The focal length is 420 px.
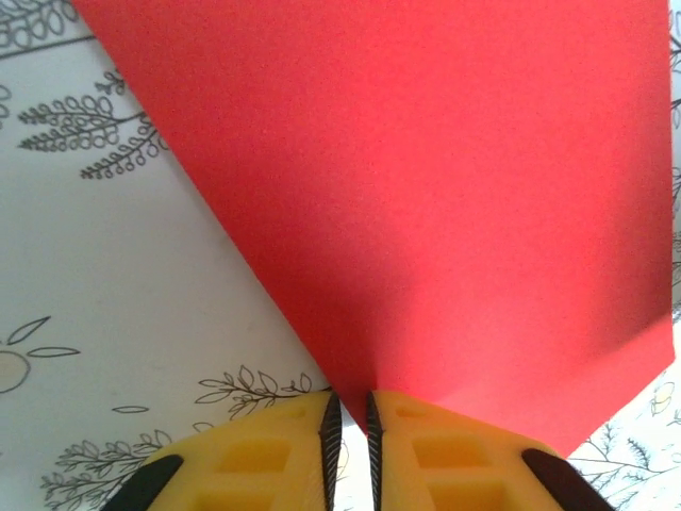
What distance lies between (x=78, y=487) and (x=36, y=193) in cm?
5.6

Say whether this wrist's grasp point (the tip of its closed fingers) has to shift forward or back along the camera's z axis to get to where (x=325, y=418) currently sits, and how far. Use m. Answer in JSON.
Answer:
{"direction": "back", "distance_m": 0.018}

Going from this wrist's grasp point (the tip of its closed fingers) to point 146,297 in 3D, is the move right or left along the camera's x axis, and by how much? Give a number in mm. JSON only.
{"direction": "left", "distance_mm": 36}

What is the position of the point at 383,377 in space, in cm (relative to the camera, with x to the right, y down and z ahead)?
(0.9, 2.7, 9.4)

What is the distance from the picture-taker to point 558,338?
113 millimetres

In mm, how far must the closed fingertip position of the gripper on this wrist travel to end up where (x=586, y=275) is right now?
70

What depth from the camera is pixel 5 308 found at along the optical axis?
0.064 metres

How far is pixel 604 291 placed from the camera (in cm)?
11.3

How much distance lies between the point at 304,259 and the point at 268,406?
0.033 m

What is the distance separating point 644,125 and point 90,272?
4.77 inches

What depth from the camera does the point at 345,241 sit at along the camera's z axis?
79 mm

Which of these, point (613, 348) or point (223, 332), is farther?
point (613, 348)

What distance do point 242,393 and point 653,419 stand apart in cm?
14.9

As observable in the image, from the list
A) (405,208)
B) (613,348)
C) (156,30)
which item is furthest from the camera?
(613,348)

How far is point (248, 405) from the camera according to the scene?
3.35 inches

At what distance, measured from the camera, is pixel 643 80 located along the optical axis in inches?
3.65

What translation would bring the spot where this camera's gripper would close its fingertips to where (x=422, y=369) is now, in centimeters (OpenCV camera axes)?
(1.7, -0.8, 0.4)

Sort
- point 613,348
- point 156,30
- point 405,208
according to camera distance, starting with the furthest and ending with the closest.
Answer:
point 613,348, point 405,208, point 156,30

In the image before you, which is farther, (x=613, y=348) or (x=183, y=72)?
(x=613, y=348)

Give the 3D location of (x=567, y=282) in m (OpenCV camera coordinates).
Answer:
(0.058, 0.007, 0.107)

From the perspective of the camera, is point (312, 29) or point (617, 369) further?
point (617, 369)

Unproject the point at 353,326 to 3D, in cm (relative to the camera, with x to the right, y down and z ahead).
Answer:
(0.2, 1.5, 8.7)

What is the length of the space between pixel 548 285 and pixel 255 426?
0.078 m

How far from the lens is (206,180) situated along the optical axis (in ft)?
0.220

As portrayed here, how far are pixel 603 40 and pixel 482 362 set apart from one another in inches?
3.02

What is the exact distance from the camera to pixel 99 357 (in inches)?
2.80

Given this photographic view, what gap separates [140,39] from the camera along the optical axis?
0.189 feet
